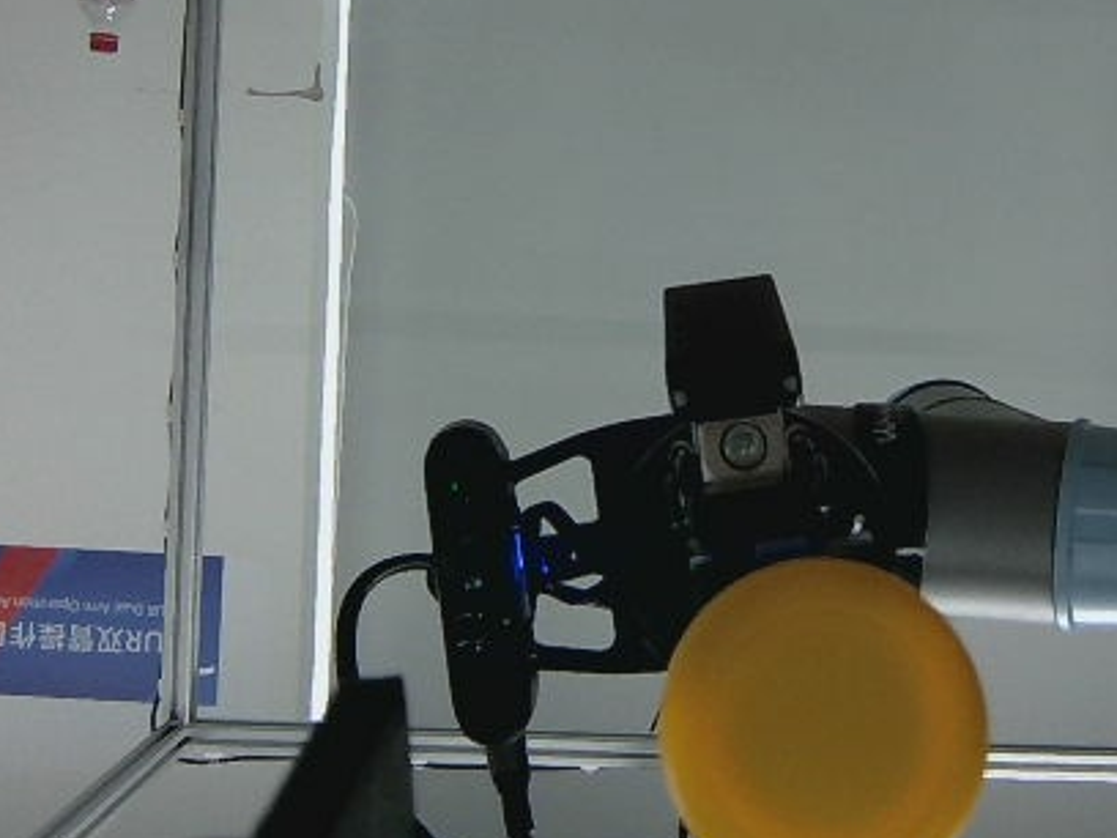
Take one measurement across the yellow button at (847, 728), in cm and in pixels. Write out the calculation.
Physical size ≈ 3.8 cm
Endpoints: (661, 728), (986, 728)
Apparent size = 986 − 661 = 325 px
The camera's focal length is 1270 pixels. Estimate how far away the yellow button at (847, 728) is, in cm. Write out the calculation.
Distance = focal length × physical size / apparent size = 1270 × 3.8 / 325 = 14.8 cm
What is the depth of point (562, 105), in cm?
256.3
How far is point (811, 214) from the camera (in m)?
2.54
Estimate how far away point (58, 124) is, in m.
2.51
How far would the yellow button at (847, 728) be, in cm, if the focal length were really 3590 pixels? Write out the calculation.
Distance = focal length × physical size / apparent size = 3590 × 3.8 / 325 = 42.0 cm
